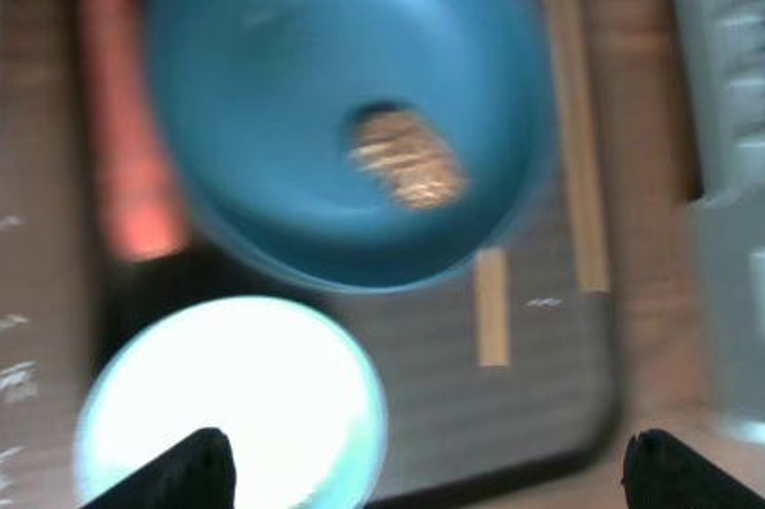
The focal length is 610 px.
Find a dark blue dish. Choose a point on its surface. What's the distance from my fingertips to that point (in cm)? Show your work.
Where the fingertips would meet: pixel (429, 460), depth ≈ 9.5 cm
Dark blue dish: pixel (333, 13), depth ≈ 32.9 cm
Forward = object depth - fingertip depth = 32.9 - 9.5 = 23.4 cm
Right of the fingertips ≈ -5.5 cm
Down from the fingertips ≈ -16.0 cm
Distance = √(forward² + right² + down²) = √(23.4² + (-5.5)² + (-16.0)²) = 28.9 cm
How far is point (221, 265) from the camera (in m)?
0.301
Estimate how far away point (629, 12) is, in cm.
42.1
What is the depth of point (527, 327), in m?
0.367
